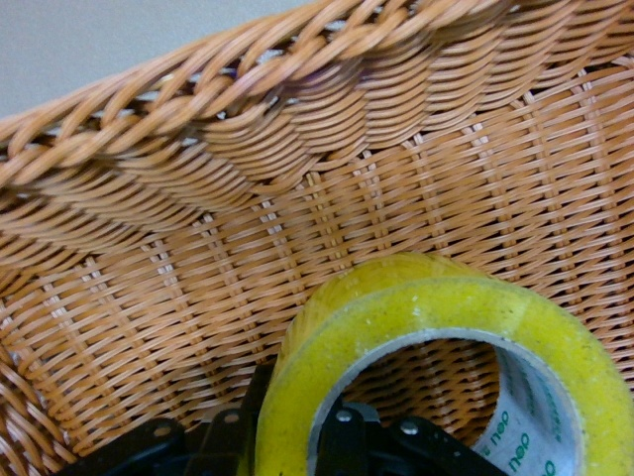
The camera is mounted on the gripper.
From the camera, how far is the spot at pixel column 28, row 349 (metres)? approx. 0.151 metres
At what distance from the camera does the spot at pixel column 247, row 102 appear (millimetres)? approx. 92 millimetres
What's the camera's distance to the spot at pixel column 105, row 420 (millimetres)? approx. 160 millimetres
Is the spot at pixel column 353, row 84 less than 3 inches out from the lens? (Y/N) N
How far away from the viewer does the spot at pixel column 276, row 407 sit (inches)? approx. 4.2 inches
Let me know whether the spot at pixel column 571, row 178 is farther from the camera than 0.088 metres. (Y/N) Y
